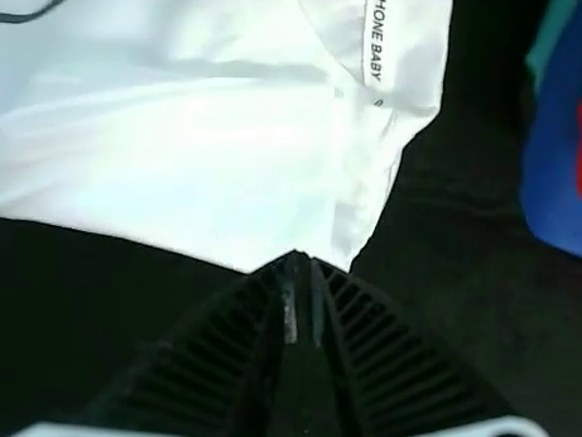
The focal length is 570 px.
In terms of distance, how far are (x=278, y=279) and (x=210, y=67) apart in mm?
109

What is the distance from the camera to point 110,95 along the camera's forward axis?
205 millimetres

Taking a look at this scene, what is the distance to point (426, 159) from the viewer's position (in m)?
0.221

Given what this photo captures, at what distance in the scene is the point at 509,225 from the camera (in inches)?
8.98

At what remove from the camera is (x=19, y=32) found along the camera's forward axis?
208 mm

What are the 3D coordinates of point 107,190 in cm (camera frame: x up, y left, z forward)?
(1.1, 6.7, 21.9)

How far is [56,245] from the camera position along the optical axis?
243mm

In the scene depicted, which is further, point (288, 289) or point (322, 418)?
point (322, 418)

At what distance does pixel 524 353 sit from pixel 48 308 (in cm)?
20.5

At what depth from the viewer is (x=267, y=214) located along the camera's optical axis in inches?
8.67

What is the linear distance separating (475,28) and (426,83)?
3.0 centimetres

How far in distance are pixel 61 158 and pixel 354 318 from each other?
148mm

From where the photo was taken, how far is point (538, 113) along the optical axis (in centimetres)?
17.1

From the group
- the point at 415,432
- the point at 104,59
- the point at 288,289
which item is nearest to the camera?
the point at 415,432

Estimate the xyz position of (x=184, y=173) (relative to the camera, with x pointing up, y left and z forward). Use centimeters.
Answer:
(1.7, 3.9, 21.7)

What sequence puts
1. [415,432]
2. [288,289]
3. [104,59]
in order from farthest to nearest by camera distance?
[104,59] → [288,289] → [415,432]

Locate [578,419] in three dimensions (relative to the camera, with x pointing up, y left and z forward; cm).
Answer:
(-9.3, -13.3, 25.8)

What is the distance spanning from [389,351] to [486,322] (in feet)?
0.531

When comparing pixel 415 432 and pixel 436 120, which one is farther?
pixel 436 120

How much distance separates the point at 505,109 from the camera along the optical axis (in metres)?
0.212

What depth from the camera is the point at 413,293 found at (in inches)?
9.49

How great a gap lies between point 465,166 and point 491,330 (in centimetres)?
7.6
